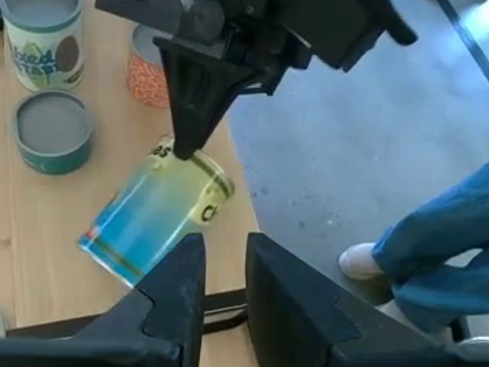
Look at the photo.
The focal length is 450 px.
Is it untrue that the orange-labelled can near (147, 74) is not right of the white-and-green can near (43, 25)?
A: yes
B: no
A: yes
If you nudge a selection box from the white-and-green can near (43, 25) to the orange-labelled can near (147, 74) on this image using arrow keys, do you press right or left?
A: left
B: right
B: right
